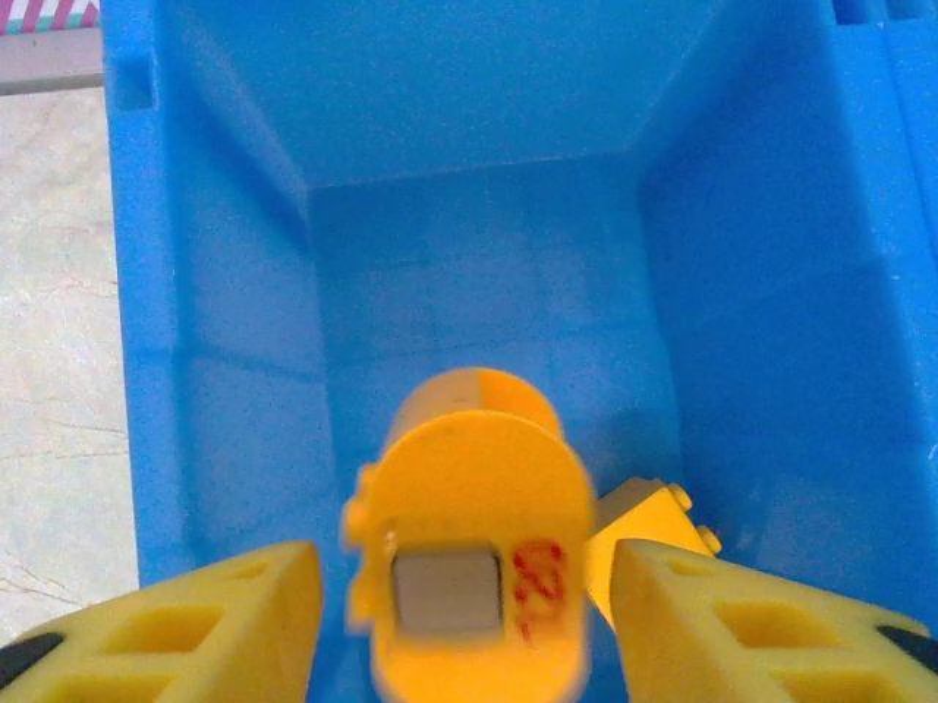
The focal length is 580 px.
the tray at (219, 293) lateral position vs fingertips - left: 0.054 m
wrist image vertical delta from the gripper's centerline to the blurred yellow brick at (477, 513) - up: 0.012 m
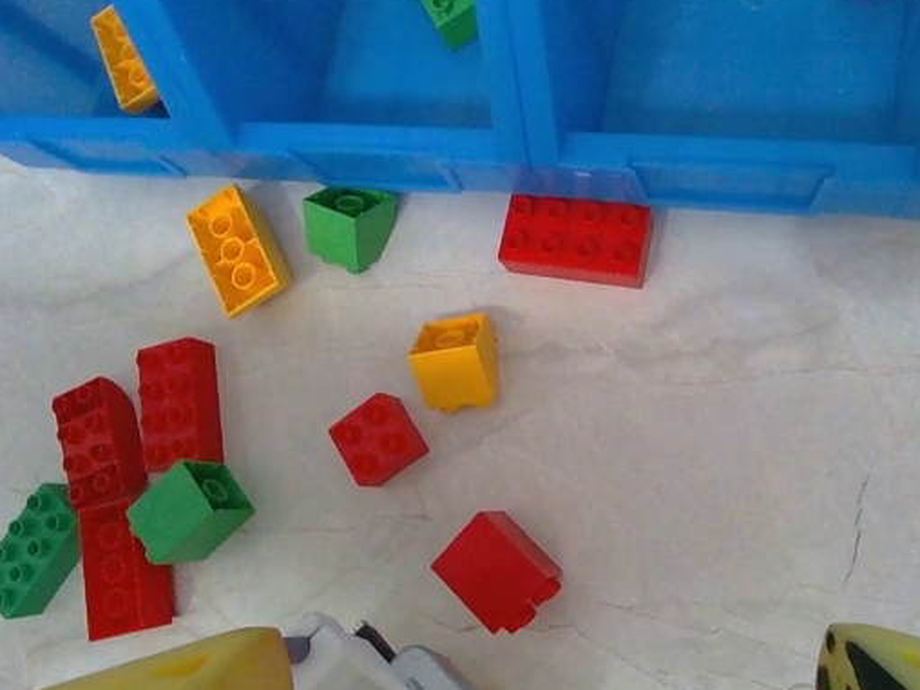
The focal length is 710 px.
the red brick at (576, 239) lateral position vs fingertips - right: 0.013 m
